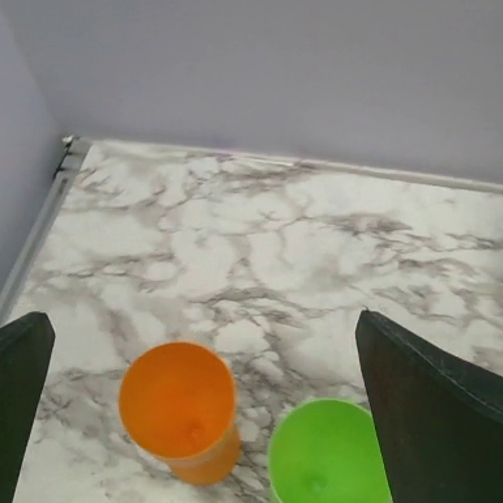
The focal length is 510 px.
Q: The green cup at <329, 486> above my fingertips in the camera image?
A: no
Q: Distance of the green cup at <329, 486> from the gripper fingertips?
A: 30.1 centimeters
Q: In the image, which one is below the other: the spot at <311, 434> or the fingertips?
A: the spot at <311, 434>
